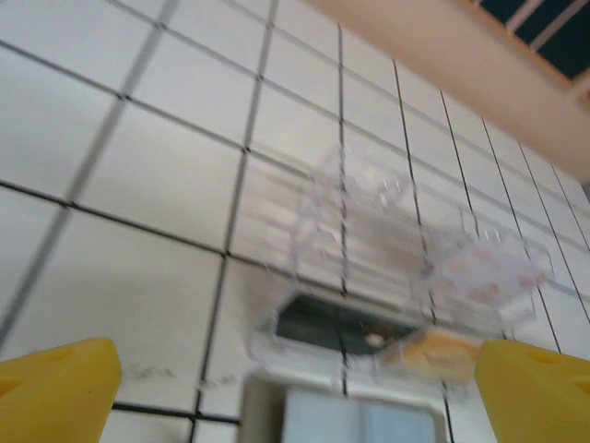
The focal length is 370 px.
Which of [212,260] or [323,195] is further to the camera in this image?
[323,195]

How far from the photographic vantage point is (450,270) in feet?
0.82

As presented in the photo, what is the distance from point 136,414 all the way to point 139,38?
0.931ft

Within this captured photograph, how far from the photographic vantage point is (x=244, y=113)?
32.5 cm

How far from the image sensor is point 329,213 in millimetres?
319

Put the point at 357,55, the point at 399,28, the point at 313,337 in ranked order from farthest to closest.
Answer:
the point at 399,28 → the point at 357,55 → the point at 313,337

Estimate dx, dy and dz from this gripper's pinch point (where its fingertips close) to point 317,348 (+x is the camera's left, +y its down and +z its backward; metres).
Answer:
(-0.015, 0.051, -0.155)

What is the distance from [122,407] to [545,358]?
18.4 cm

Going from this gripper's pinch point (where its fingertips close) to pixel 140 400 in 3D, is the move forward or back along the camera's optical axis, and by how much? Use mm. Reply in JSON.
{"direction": "forward", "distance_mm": 91}

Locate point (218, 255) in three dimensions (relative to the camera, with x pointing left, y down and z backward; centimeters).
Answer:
(5.0, 2.1, -24.7)

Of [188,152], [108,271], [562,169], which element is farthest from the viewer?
[562,169]

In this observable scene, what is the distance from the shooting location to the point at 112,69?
273mm

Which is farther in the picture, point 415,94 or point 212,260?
point 415,94

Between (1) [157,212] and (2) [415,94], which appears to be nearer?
(1) [157,212]

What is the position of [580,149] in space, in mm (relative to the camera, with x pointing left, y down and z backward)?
(-551, -141, -693)

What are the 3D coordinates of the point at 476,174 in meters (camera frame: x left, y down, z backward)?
(-0.255, -0.068, -0.505)

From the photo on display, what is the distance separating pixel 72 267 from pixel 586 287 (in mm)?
632

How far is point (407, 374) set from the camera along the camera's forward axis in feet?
0.90

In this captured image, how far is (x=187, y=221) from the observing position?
0.25 meters

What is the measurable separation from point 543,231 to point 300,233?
435mm

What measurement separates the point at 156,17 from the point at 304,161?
186 mm

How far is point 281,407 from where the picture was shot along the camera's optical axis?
8.57 inches

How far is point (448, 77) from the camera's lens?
58.3 cm

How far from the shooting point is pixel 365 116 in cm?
42.7

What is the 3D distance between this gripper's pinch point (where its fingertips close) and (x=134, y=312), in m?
0.14

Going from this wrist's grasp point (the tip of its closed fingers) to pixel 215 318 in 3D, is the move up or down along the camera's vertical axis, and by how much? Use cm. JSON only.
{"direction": "down", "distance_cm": 2.5}

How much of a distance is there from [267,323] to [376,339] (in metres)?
0.07
